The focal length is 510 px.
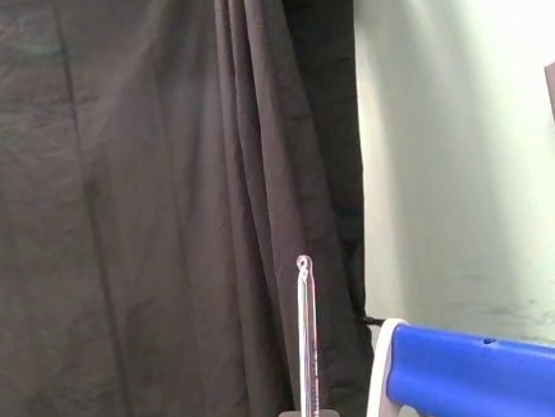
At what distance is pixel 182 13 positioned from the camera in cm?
122.3

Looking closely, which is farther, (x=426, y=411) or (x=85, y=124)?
(x=85, y=124)

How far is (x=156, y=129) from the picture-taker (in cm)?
117.6

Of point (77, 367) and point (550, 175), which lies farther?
point (77, 367)

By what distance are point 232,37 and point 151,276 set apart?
547mm

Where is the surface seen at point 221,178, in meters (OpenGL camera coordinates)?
(-0.124, 0.066, -1.136)

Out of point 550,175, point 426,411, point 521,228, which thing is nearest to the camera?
point 426,411

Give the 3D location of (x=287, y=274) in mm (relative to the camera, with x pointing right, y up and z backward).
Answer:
(17, -117, -880)

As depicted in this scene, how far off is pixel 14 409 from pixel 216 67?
0.906 metres

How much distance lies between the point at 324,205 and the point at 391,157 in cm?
35.5

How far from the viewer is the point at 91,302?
3.690ft

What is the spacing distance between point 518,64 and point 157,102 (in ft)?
2.483

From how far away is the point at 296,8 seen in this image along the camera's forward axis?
1.228m

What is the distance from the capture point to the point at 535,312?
0.817 m

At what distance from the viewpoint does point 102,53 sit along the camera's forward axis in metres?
1.194

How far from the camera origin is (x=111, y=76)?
1185 millimetres

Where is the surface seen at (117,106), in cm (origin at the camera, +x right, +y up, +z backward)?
(-36.8, 23.1, -117.2)

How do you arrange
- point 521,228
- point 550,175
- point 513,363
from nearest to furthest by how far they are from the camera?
point 513,363 → point 550,175 → point 521,228

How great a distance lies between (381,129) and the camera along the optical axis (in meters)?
1.235

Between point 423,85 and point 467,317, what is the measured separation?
0.484 m

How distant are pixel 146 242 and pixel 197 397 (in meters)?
0.370

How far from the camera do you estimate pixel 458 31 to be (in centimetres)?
93.9

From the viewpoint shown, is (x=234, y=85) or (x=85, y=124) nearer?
(x=234, y=85)
